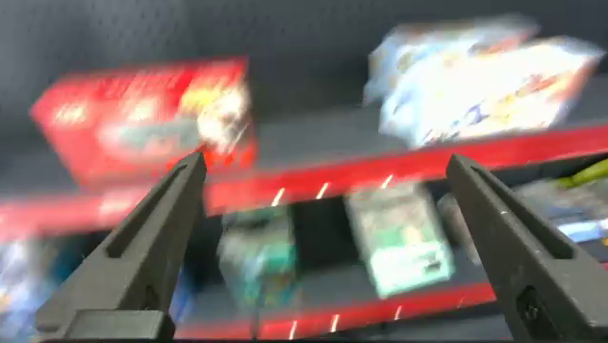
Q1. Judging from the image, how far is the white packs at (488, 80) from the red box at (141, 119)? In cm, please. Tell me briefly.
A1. It's about 43.1 cm.

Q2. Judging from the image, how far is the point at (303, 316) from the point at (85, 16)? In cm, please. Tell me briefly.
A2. It's about 67.5 cm.

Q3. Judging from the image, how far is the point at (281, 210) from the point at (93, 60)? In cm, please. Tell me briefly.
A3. It's about 43.4 cm.

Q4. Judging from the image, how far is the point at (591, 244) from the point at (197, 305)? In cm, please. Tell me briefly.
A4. It's about 91.9 cm.

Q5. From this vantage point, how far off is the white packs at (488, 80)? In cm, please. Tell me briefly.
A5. Somewhere near 39.9 cm.

